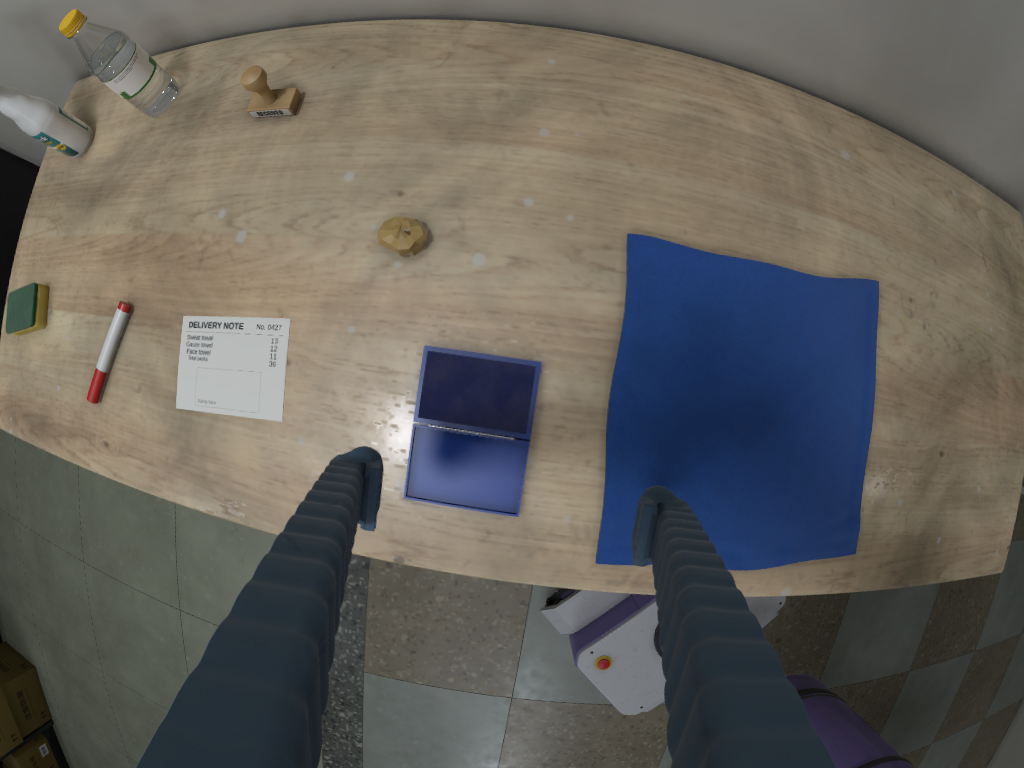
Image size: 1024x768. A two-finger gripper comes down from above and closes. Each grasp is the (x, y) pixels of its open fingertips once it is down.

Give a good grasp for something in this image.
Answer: [[101, 340], [124, 364]]

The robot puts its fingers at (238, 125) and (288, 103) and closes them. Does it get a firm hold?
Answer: No

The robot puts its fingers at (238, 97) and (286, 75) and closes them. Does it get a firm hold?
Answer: Yes

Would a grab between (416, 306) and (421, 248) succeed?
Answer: No

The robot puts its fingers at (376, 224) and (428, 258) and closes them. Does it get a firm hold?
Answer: Yes

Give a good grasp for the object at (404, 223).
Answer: [[399, 267], [408, 213]]

